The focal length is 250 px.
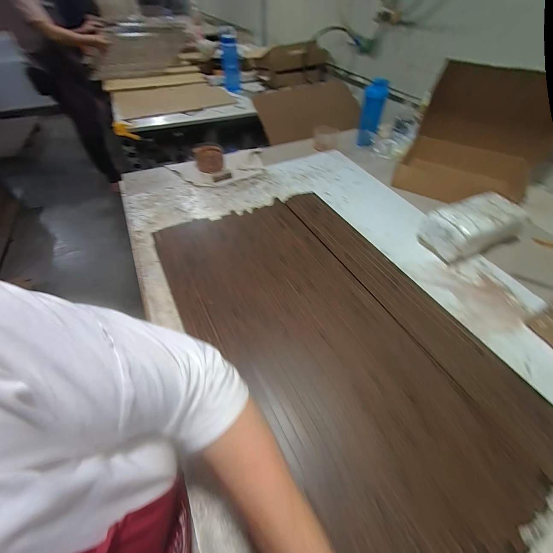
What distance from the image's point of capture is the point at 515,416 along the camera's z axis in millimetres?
388

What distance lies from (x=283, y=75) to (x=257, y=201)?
57.72 inches

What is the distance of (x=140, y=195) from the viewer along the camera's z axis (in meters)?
0.860

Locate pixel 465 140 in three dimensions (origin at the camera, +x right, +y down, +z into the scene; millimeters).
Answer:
(632, -453, 837)

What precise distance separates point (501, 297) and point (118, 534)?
0.774 metres

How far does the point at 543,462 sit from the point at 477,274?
0.409 m

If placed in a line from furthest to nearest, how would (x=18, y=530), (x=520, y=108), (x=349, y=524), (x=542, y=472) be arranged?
(x=520, y=108), (x=542, y=472), (x=349, y=524), (x=18, y=530)

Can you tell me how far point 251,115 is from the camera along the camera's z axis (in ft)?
5.218

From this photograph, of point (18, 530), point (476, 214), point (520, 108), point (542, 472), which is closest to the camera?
point (18, 530)

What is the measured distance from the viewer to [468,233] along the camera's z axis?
59.3 centimetres

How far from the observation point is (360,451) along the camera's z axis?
0.356 metres

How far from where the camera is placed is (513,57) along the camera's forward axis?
3.156ft

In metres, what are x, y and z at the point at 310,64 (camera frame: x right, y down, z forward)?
(0.218, -1.377, 1.631)

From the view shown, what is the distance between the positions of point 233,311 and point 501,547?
486mm

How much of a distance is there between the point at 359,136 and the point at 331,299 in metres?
0.900

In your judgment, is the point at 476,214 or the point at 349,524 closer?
the point at 349,524

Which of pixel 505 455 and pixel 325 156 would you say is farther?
pixel 325 156

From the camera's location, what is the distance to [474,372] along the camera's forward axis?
17.00 inches

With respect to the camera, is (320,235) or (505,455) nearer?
(505,455)

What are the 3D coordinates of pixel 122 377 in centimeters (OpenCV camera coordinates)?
(-10.8, 7.1, 17.6)

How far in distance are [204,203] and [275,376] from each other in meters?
0.621

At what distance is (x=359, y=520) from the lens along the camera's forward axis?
0.996 ft

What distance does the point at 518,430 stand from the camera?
0.377 metres
